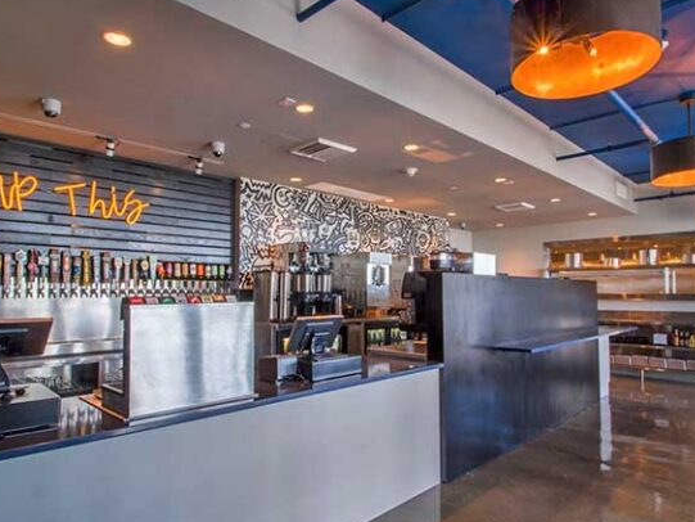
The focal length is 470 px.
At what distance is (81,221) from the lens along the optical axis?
5042 millimetres

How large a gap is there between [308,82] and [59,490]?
2815 mm

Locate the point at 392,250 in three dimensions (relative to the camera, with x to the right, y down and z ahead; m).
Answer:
(0.83, -0.19, 8.53)

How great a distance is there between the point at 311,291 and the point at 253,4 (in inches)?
167

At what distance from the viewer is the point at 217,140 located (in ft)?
15.7

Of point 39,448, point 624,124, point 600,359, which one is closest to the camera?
point 39,448

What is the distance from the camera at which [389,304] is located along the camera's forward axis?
7415mm

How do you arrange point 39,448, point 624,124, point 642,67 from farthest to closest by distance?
point 624,124 > point 642,67 > point 39,448

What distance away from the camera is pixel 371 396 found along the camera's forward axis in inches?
125

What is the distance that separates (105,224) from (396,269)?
430cm

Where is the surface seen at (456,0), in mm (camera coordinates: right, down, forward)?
(784, -1849, 3406)

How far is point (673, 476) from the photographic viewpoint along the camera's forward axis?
12.3 feet

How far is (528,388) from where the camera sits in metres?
4.82

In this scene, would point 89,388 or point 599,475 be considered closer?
point 599,475

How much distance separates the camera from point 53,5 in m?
2.60

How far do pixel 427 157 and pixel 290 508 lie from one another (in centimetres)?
378

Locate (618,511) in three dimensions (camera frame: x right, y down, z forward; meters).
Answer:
(1.91, 1.76, 3.17)

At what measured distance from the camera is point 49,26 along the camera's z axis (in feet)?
9.17

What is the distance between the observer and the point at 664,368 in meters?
8.09

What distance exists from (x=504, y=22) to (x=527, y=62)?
1.35m

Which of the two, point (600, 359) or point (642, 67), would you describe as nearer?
point (642, 67)

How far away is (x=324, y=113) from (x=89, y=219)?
2833 millimetres

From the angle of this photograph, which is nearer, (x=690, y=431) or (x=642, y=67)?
(x=642, y=67)
